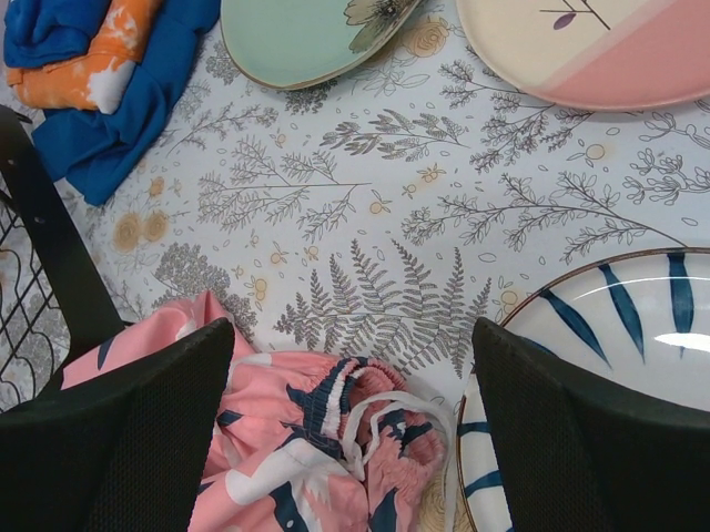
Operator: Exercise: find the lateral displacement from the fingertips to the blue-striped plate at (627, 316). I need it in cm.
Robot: 13.6 centimeters to the right.
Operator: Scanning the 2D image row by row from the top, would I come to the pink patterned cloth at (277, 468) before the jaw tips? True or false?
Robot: False.
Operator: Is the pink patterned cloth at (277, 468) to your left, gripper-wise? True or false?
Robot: True.
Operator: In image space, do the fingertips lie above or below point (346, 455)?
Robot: Above.
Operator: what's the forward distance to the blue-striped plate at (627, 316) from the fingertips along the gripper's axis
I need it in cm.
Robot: 3.9 centimeters.
